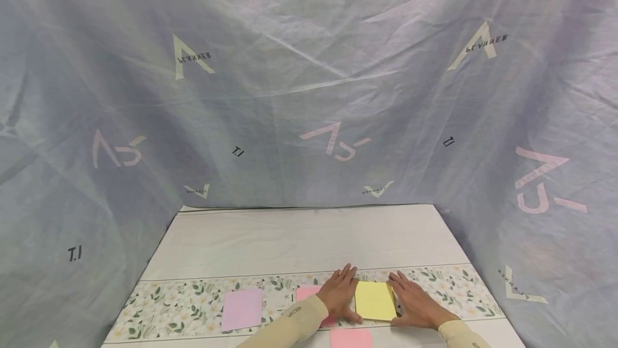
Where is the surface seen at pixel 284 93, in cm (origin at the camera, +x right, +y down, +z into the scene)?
(-5.3, -20.2, 51.8)

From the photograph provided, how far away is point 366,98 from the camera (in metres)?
0.536

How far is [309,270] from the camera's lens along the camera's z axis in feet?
2.295

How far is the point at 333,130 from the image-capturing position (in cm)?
59.7

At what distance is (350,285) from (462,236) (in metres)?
0.465

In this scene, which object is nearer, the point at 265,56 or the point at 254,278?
the point at 265,56

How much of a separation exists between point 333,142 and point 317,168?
0.387ft

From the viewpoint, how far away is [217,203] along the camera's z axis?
873 mm

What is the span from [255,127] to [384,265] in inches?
23.46

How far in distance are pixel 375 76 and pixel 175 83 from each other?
17.74 inches

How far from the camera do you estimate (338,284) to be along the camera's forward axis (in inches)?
22.81

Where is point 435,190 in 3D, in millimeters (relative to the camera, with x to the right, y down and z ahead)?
(460, 68, 829)

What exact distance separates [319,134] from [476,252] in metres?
0.633

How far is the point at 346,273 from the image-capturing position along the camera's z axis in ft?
2.076

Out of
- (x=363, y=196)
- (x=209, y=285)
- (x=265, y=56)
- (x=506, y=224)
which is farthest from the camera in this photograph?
(x=363, y=196)

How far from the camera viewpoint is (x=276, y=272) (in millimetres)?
695

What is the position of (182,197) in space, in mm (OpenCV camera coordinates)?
(-463, 97, 845)

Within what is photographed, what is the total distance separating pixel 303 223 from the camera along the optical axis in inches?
33.44

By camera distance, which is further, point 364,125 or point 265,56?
point 364,125

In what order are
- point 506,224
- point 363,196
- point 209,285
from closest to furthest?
point 506,224, point 209,285, point 363,196

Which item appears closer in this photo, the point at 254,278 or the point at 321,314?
the point at 321,314

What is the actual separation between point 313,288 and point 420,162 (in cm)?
53.2

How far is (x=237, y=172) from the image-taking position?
2.416 feet
